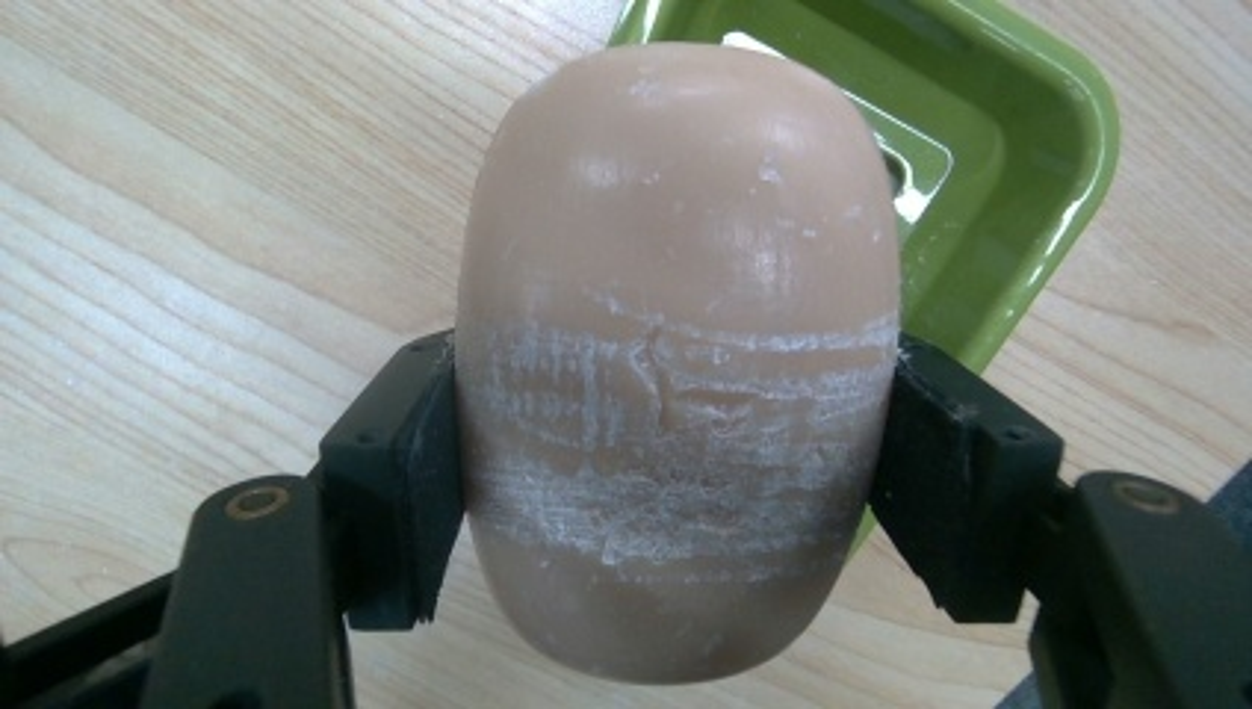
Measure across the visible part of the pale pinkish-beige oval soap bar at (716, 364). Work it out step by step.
Real size: about 5.4 cm
Edge pixels: (459, 364), (893, 364)
Apparent size = 893 - 459 = 434 px
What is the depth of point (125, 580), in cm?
18.5
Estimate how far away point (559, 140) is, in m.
0.071
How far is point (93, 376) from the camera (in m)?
0.166
